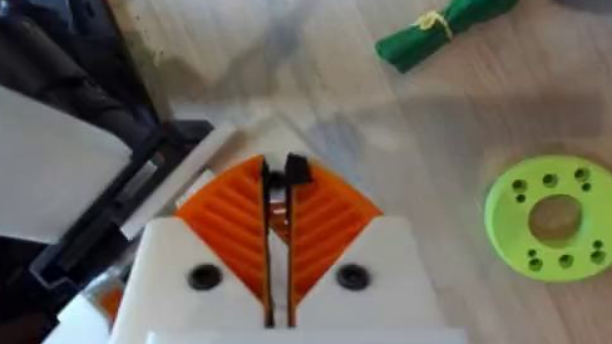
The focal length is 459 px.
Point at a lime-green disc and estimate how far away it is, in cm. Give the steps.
Pixel: (558, 216)
Edges: (558, 155), (558, 280)
Size in pixels = 280 - 155 = 125 px
Physical size ~ 8.9 cm
Depth = focal length * physical size / size in pixels = 459 * 8.9 / 125 = 32.7 cm
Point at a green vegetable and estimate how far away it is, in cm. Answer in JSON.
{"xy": [452, 13], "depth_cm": 32.7}
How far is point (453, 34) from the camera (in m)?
0.338
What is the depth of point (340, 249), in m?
0.142
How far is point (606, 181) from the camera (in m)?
0.315
